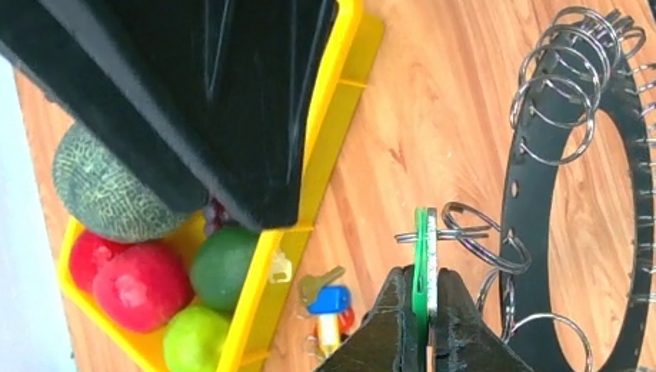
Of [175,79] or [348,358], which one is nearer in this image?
[348,358]

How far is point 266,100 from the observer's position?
147mm

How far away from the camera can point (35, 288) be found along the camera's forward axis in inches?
31.14

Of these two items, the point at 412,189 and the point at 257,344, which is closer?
the point at 412,189

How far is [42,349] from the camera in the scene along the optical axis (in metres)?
0.772

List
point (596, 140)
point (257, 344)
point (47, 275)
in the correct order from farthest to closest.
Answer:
point (47, 275) > point (257, 344) > point (596, 140)

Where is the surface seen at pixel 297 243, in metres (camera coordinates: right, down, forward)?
(-0.023, 0.048, 0.518)

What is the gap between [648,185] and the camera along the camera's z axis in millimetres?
351

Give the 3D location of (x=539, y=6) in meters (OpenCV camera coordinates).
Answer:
(0.141, -0.120, 0.399)

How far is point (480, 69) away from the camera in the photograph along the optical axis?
0.427 meters

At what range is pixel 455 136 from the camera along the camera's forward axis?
0.441 m

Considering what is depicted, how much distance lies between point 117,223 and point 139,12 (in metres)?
0.435

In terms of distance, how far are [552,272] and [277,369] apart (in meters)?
0.274

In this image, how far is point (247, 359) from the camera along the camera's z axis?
52.6cm

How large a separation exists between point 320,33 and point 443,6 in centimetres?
32.6

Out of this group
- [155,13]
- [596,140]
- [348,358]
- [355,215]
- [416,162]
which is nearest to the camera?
[348,358]

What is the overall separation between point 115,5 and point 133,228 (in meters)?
0.438

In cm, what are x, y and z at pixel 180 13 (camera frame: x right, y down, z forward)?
(-2.8, -3.4, 13.1)

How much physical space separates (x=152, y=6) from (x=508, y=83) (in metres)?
0.329

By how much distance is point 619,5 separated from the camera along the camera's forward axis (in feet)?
1.196

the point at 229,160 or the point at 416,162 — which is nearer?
the point at 229,160

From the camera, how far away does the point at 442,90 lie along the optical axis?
0.447 metres

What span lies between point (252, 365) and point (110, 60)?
0.457 m
